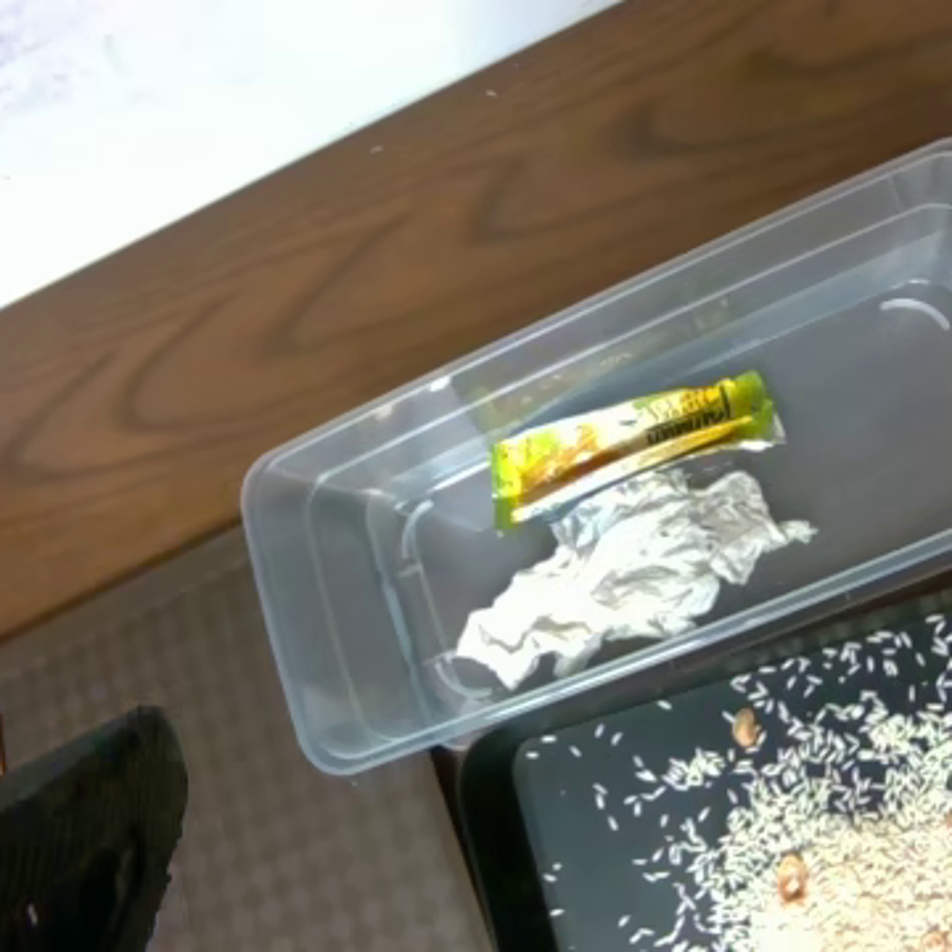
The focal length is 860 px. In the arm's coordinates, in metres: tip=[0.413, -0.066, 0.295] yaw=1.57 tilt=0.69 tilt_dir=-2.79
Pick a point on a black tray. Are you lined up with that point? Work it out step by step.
Black tray: at (659, 710)
Going straight down, the gripper lands at: (786, 690)
Error right in the image ≈ -0.057 m
Error up in the image ≈ -0.010 m
Image right, in the arm's axes = (cos(yaw), sin(yaw)) = (cos(1.57), sin(1.57)) = (0.001, 1.000)
Image up, in the arm's axes = (-sin(yaw), cos(yaw)) = (-1.000, 0.001)
Move = error right * image right + error up * image up = -0.057 * (0.001, 1.000) + (-0.010) * (-1.000, 0.001) = (0.010, -0.057) m
New position = tip + move = (0.413, -0.066) + (0.010, -0.057) = (0.423, -0.123) m
Length of the move = sqrt(0.010^2 + (-0.057)^2) = 0.058 m
Lined up (within 0.02 m)? 0.058 >= 0.02, so no
